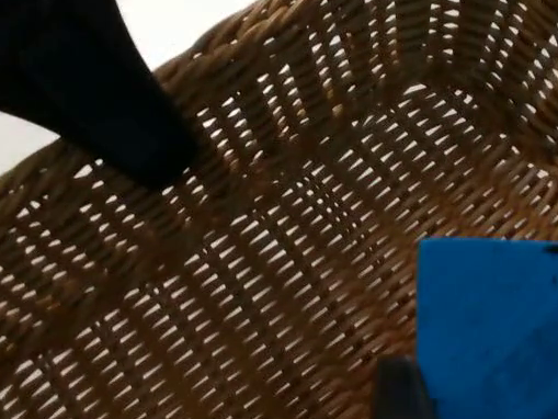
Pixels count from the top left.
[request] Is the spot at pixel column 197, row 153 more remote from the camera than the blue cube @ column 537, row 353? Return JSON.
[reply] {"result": true}
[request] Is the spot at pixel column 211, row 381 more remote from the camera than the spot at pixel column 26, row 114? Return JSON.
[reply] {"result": true}
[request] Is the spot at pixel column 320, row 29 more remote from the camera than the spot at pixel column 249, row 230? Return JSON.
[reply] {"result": false}
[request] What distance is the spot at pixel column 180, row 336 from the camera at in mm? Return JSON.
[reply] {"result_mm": 280}
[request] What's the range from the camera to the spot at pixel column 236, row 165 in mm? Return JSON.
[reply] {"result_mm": 280}
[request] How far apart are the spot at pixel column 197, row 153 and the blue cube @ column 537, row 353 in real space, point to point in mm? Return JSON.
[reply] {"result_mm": 173}
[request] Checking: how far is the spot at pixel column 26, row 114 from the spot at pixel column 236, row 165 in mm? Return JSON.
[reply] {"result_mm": 99}
